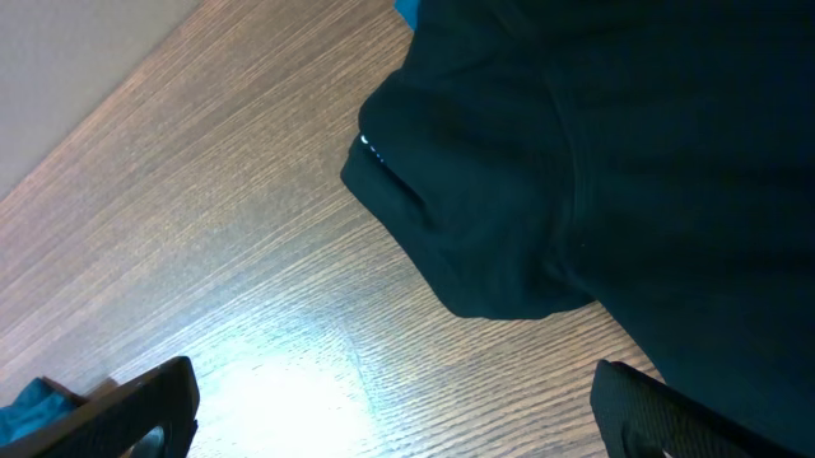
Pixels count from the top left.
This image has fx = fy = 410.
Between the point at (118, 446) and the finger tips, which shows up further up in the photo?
The finger tips
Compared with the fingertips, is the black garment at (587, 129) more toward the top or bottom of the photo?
Top
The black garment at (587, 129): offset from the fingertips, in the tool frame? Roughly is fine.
Right: 8 cm, then up: 3 cm, then forward: 12 cm
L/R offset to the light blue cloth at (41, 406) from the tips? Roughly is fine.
Left: 29 cm
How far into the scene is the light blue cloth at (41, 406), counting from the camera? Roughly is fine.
Roughly 33 cm
